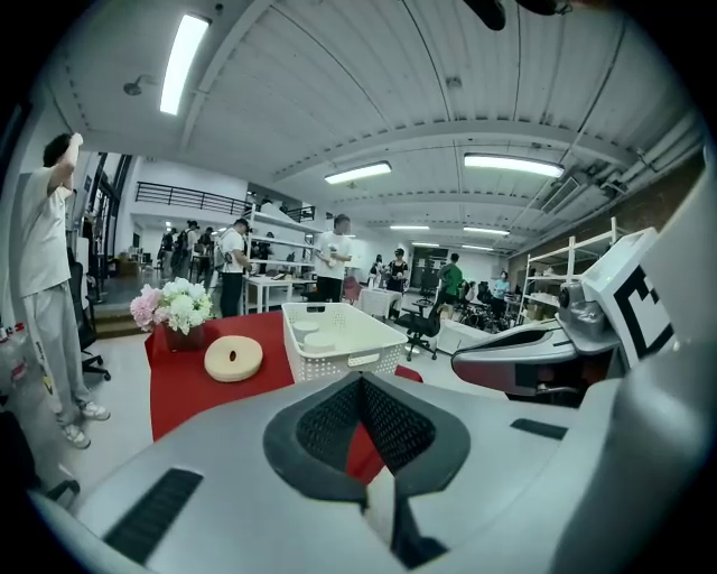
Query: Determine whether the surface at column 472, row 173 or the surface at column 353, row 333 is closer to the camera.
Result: surface at column 353, row 333
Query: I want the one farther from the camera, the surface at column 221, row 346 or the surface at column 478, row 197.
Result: surface at column 478, row 197
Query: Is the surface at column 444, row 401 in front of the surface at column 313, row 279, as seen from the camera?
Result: yep
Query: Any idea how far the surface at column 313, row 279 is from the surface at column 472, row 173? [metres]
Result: 3.81
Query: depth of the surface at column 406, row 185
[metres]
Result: 3.04
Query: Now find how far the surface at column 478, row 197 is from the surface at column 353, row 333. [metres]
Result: 3.81
